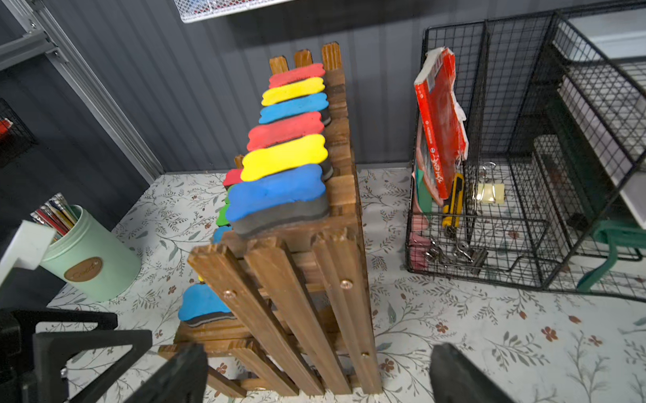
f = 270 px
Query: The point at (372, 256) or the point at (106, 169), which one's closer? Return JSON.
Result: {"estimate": "point at (372, 256)"}
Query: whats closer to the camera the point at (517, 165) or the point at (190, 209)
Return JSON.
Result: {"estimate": "point at (517, 165)"}
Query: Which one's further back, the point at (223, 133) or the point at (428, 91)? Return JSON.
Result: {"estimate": "point at (223, 133)"}
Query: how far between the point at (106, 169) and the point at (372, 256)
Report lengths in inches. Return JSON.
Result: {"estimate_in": 29.0}
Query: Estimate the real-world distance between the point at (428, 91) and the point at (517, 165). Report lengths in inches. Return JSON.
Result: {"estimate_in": 11.9}
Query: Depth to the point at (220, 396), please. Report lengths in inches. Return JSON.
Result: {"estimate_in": 14.6}
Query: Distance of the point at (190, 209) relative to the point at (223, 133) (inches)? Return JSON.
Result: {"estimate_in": 8.0}
